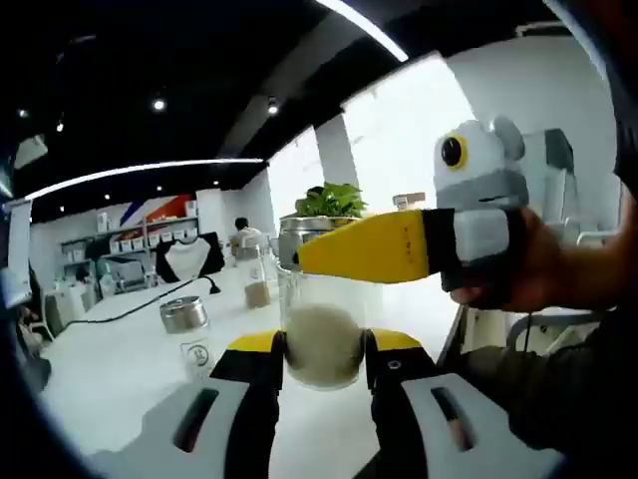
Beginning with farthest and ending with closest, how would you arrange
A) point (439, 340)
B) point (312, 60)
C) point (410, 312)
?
point (312, 60)
point (410, 312)
point (439, 340)

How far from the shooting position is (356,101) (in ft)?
8.426

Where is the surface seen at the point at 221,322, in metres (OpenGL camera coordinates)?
(-0.185, -0.149, -0.317)

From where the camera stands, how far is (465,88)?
1.456 m

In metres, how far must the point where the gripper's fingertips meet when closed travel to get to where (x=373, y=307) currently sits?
0.201

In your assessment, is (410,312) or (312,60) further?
(312,60)

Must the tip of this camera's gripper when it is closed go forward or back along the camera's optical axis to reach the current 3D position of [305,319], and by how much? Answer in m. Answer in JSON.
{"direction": "back", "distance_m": 0.034}

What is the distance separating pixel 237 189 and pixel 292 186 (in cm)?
231.5

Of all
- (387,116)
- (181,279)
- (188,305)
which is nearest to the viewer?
(188,305)

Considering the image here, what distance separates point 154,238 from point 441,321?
208.11 inches

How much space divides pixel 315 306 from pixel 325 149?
3.348m

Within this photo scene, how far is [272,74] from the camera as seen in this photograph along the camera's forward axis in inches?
78.65

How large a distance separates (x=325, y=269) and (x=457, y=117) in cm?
251.7

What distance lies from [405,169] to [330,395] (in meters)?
2.551

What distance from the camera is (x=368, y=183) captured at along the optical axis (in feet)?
8.906

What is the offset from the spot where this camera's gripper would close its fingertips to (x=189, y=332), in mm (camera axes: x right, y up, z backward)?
(-109, -27, -8)

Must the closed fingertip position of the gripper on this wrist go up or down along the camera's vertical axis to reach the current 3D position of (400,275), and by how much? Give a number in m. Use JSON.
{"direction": "up", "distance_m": 0.037}

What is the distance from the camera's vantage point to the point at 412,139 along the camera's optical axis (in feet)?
7.030

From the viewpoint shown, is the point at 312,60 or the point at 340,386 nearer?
the point at 340,386

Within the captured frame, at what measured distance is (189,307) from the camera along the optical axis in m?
0.140

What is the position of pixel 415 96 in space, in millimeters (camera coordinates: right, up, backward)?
(1082, 1724, -1950)

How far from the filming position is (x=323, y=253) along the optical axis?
2.81 inches

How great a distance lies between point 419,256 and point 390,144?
2.704 meters

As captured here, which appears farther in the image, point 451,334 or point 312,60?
point 312,60

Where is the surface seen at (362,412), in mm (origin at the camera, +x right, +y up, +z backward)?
(25, -122, -107)

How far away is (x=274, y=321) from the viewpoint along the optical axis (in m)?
0.309

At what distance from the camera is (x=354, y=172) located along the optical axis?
9.197ft
